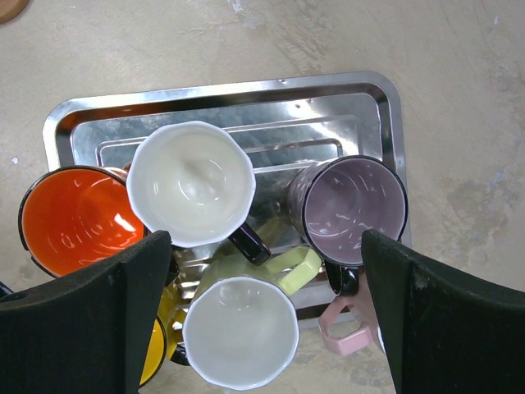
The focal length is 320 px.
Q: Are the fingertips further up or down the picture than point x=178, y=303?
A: Up.
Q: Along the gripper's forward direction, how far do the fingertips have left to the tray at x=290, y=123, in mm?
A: Approximately 189 mm.
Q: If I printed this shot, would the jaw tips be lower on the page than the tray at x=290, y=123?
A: Yes.
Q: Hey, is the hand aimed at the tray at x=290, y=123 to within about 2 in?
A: No.
